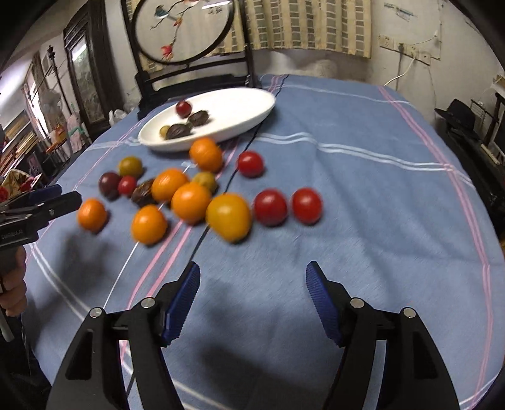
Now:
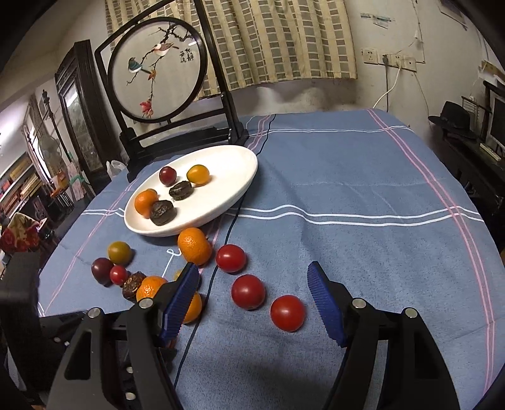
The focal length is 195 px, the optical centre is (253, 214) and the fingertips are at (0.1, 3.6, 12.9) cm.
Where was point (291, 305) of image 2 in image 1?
[308, 195]
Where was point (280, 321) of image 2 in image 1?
[298, 211]
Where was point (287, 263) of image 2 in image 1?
[301, 173]
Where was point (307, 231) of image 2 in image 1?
[318, 155]
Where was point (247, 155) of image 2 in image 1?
[265, 93]
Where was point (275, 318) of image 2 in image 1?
[293, 208]
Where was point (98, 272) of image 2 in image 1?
[105, 185]
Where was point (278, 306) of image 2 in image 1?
[296, 197]
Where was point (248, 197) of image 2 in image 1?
[264, 127]
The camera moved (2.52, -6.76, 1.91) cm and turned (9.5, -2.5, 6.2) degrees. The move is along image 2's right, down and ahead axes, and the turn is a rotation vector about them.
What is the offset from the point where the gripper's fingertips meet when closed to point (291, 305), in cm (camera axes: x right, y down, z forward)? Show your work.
In image 1: (308, 195)
Lens distortion: too large to triangulate
Depth by eye ≈ 13.9 cm
Right of the camera ≈ 2.9 cm
Down from the camera ≈ 7.1 cm
From the fingertips = (right, down, depth) - fingertips = (2.9, 7.1, 13.9) - (0.1, 3.6, 12.9) = (2.8, 3.5, 1.0) cm
If I closed now, would that point be between the fingertips? no
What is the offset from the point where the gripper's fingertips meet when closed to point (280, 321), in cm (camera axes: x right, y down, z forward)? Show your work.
In image 1: (298, 211)
Lens distortion: too large to triangulate
Depth by eye ≈ 13.6 cm
Right of the camera ≈ 2.1 cm
Down from the camera ≈ 8.4 cm
From the fingertips = (right, down, depth) - fingertips = (2.1, 8.4, 13.6) - (0.1, 3.6, 12.9) = (2.0, 4.8, 0.7) cm
If I closed now, would that point be between the fingertips? no
